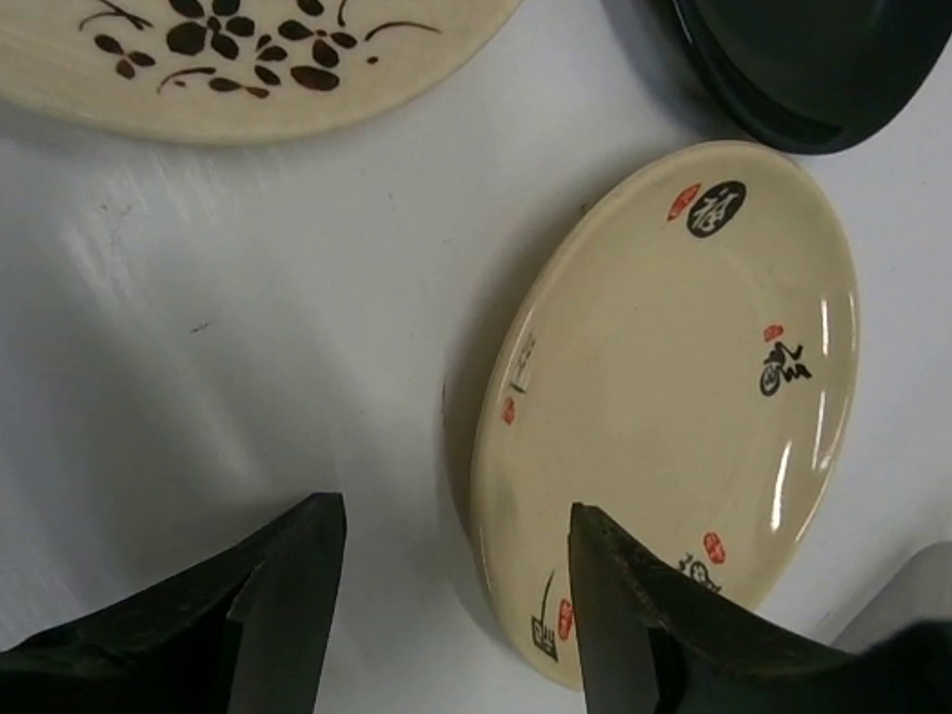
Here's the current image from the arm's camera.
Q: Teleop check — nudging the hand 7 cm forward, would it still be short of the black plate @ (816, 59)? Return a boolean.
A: True
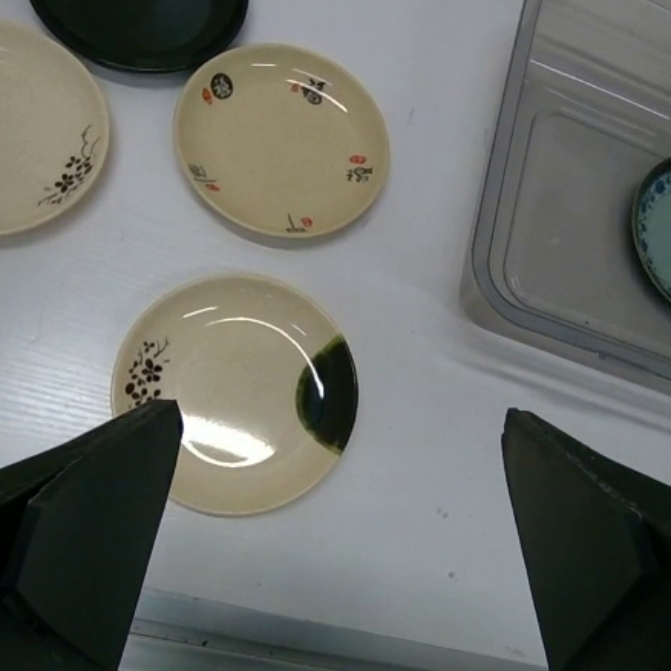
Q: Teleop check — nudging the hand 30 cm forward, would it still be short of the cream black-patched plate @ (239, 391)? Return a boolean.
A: False
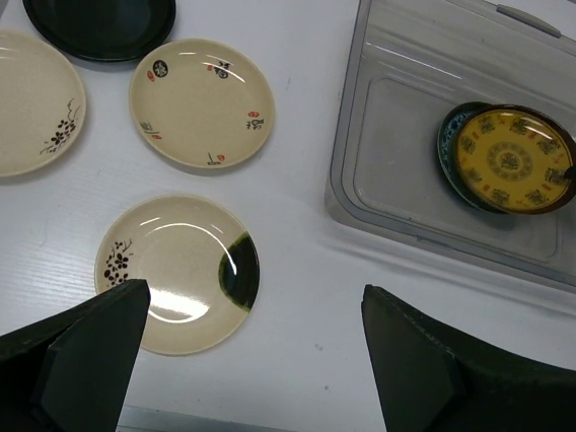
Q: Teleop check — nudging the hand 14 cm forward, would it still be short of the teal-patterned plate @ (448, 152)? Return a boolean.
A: True
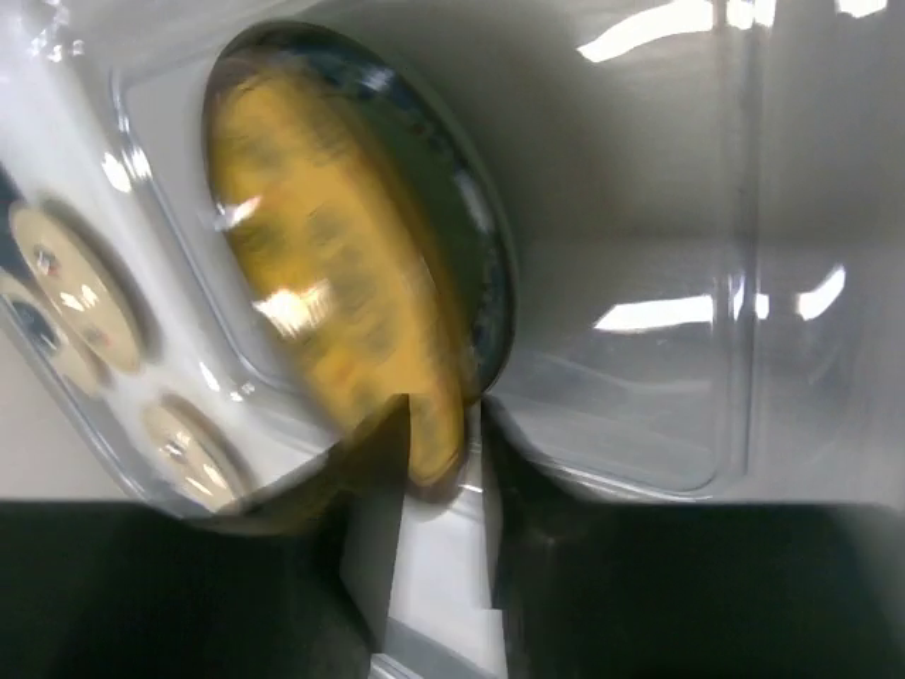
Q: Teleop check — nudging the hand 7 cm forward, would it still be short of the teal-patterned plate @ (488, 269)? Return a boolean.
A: False
